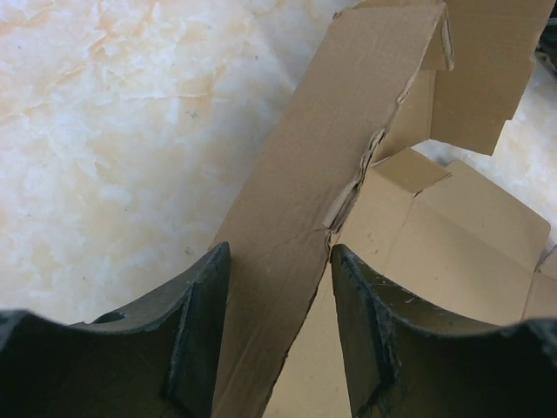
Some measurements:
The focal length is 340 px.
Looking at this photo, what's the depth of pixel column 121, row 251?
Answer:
roughly 27.6 cm
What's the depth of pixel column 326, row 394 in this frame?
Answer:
roughly 29.4 cm
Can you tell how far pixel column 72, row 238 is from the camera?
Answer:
roughly 26.8 cm
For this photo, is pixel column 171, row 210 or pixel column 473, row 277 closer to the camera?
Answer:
pixel column 171, row 210
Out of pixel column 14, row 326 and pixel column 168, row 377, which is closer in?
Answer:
pixel column 14, row 326
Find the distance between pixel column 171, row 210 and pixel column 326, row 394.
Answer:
roughly 21.0 cm
